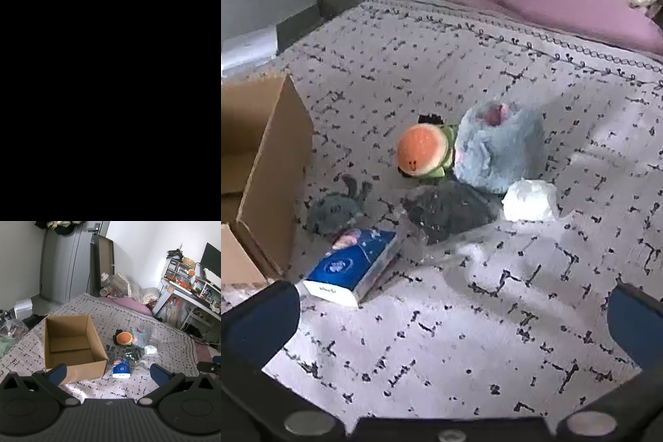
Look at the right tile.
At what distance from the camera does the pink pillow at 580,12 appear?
69.7 cm
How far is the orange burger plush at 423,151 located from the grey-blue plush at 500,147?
7.1 cm
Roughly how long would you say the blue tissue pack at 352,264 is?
7.7 cm
